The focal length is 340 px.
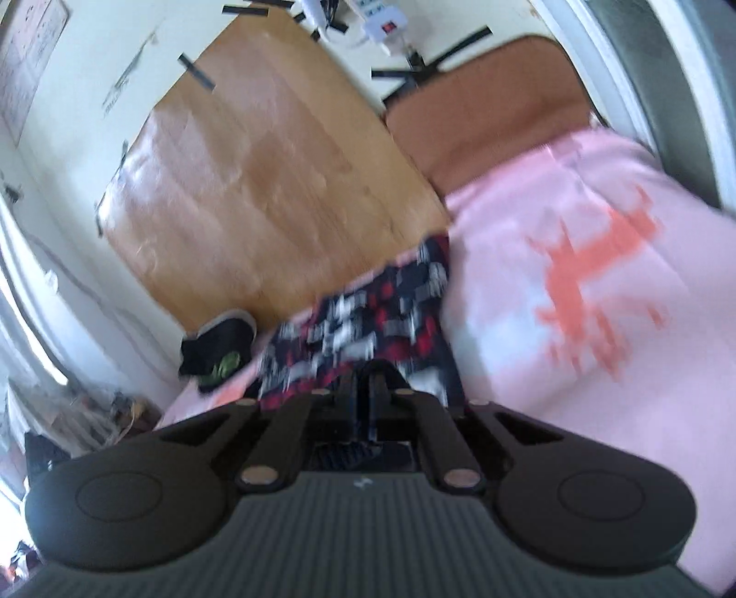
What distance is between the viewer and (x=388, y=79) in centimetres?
51.8

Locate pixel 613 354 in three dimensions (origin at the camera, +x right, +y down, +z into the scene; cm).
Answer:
(15.8, 3.6, 16.5)

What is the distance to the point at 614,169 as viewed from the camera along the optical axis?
31.8 cm

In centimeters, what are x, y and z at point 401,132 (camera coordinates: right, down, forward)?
(7.7, -28.5, 54.6)

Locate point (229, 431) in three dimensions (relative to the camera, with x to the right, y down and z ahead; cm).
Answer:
(-3.0, 3.1, 7.1)

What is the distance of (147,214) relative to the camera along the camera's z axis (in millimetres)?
737

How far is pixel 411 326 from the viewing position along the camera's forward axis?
35.3 centimetres

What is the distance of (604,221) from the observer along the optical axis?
265 mm

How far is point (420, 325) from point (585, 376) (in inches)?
7.45

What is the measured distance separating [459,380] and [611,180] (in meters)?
0.31

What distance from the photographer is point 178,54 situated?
533 mm

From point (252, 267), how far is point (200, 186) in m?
0.22

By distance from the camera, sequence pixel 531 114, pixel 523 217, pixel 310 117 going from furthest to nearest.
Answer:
1. pixel 310 117
2. pixel 531 114
3. pixel 523 217

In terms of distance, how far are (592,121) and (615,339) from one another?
0.49 m

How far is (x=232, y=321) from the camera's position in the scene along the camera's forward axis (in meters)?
0.77

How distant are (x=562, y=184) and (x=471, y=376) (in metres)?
0.32

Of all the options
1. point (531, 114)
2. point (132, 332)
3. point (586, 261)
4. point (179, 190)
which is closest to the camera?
point (586, 261)

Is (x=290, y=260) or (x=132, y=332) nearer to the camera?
(x=290, y=260)

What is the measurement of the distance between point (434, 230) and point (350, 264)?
189 millimetres

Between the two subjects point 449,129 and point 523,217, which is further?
point 449,129

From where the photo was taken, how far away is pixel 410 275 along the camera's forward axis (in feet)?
1.45

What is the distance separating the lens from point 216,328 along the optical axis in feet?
2.53

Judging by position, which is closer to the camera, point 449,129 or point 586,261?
point 586,261
